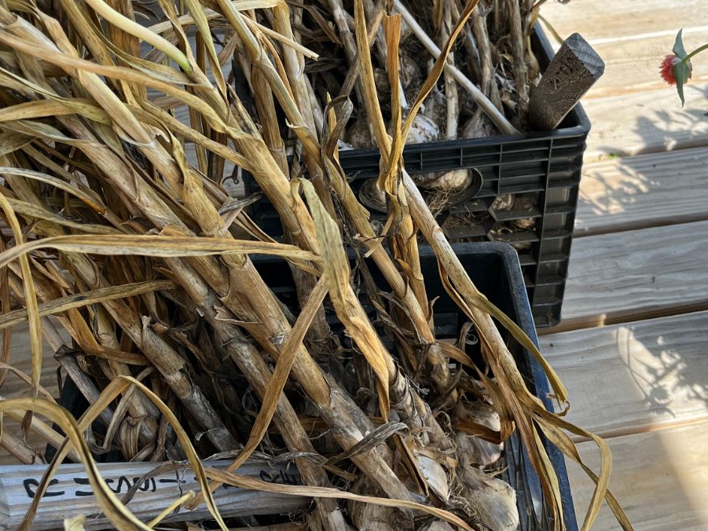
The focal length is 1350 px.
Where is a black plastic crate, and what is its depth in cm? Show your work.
Pixel: (489, 191)
Edges: (245, 178), (577, 203)
Size in pixels = √((577 - 245)² + (203 - 178)²) = 333 px
Physical size ≈ 32.0 cm
Distance from the camera = focal length × physical size / size in pixels = 1350 × 32.0 / 333 = 129.7 cm
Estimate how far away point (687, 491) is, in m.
1.259
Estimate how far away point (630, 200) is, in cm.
154.1
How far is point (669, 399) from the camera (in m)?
1.333
